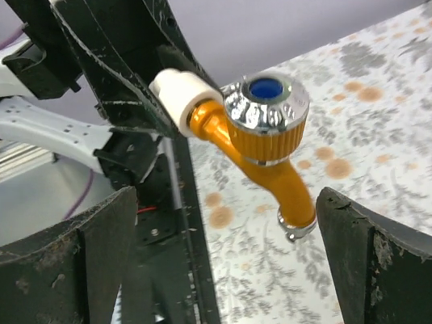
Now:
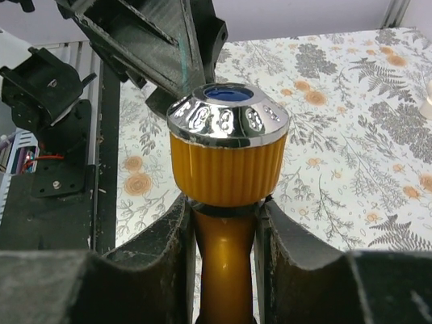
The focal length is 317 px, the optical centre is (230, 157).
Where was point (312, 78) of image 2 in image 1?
[361, 76]
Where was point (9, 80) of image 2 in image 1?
[101, 158]
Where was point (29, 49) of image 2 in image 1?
[110, 130]
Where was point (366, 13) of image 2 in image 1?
out of view
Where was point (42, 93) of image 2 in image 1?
[125, 158]
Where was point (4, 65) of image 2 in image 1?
[95, 148]
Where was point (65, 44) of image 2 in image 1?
hidden
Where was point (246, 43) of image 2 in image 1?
[289, 62]
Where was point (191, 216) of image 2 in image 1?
on the gripper
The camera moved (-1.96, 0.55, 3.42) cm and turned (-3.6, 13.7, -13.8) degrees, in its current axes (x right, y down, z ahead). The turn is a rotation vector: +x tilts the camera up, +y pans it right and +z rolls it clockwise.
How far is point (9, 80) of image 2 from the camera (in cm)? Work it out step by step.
Same point in image 1: (101, 158)
Lens distortion: small
Without the rotation = (101, 158) rotated by (3.6, -13.7, 13.8) degrees = (8, 91)
Shift in y = 91 - 80 = 11 px
Pixels from centre = 91 - 157 = -66 px
Depth = (focal length * move down - pixels from centre * move ahead) / shift = (317 * 0.55 - (-66) * 3.42) / 11 = (174.35 - (-225.72)) / 11 = 400.07 / 11 = 36.4 cm
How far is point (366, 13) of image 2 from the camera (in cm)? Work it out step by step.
Same point in image 1: out of view, so can't triangulate
Estimated depth ~ 80.1 cm
